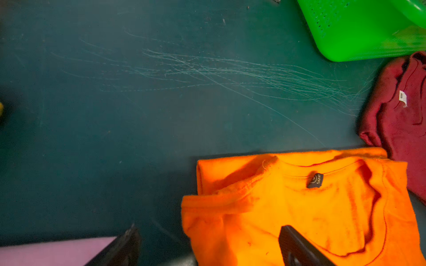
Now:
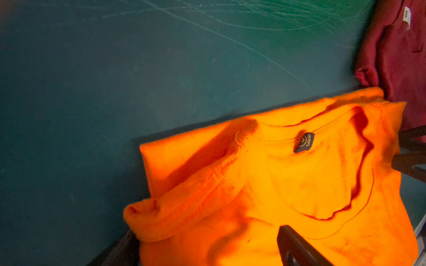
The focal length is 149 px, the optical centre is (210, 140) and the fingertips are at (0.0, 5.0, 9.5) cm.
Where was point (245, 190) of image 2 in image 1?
[267, 206]
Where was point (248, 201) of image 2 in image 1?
[267, 216]
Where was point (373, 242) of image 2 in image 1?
out of view
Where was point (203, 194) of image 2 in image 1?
[238, 197]
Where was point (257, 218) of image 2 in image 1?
[274, 233]
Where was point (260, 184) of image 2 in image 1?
[278, 205]
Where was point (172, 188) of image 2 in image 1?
[215, 192]
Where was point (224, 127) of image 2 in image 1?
[253, 158]
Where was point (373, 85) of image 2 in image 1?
[376, 145]
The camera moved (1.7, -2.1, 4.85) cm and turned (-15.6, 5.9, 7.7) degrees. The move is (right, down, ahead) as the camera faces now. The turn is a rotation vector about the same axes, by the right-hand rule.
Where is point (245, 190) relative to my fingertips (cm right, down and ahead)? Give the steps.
Match in image 1: (267, 206)
Lens distortion: small
With the camera's turn undone = (267, 206) rotated by (15.6, -5.9, -7.7) degrees = (252, 154)
Disparity in y = 154 - 190 = -36 px
Pixels from centre = 154 - 140 = 14 px
Depth = (focal length * move down - pixels from centre * move ahead) / disparity = (149 * (-2.1) - 14 * 4.85) / (-36) = (-312.9 - 67.9) / (-36) = -380.8 / (-36) = 10.6 cm
Right of the camera ~ 2.5 cm
Down from the camera ~ 3.4 cm
Offset = (right, down, depth) - fingertips = (2.5, 3.4, 10.6) - (0.0, 5.0, 9.5) = (2.5, -1.6, 1.1) cm
Is that point where the fingertips would close? no
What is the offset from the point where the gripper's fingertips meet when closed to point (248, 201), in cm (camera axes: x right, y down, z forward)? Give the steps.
Match in image 1: (267, 216)
Lens distortion: small
With the camera's turn undone = (267, 216) rotated by (15.6, -5.9, -7.7) degrees = (252, 162)
Disparity in y = 162 - 201 = -39 px
Pixels from centre = 162 - 140 = 22 px
Depth = (focal length * move down - pixels from centre * move ahead) / disparity = (149 * (-2.1) - 22 * 4.85) / (-39) = (-312.9 - 106.7) / (-39) = -419.6 / (-39) = 10.8 cm
Right of the camera ~ 2.7 cm
Down from the camera ~ 4.2 cm
Offset = (right, down, depth) - fingertips = (2.7, 4.2, 10.8) - (0.0, 5.0, 9.5) = (2.7, -0.8, 1.3) cm
Is that point where the fingertips would close? no
